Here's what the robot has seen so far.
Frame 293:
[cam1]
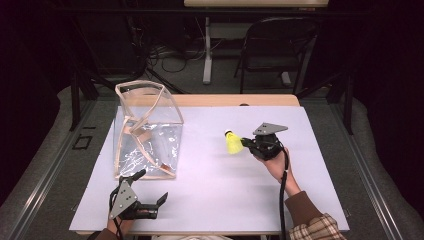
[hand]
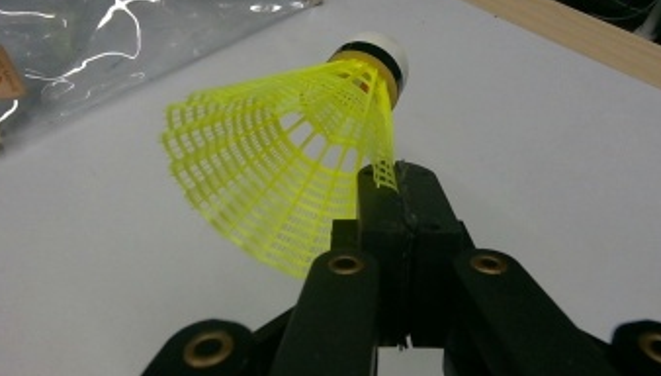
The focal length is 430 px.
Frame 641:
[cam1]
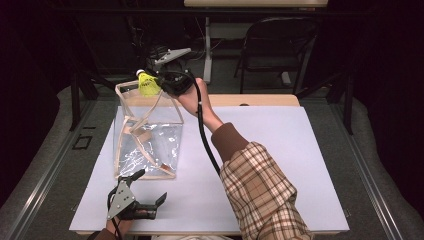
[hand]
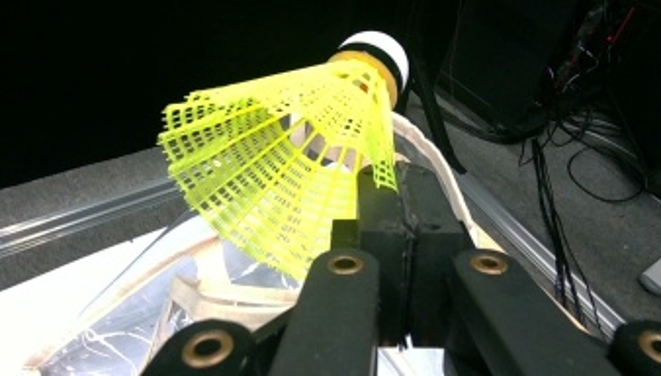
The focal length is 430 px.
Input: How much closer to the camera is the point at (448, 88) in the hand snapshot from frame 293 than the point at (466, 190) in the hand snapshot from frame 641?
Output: 1134 millimeters
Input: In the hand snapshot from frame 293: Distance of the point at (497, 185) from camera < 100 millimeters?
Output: no
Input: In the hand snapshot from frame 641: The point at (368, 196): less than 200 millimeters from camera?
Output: yes
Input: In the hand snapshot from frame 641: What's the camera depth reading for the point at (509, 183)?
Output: 1456 millimeters
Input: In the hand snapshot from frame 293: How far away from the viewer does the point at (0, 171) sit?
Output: 247 millimeters
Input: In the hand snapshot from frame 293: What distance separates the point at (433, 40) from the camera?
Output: 309 millimeters
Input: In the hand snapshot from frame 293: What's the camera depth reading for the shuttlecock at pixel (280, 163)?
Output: 151 millimeters
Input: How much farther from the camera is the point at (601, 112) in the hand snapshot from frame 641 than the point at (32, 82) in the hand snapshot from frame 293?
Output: 1474 millimeters
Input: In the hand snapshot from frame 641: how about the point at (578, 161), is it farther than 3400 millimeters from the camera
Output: no
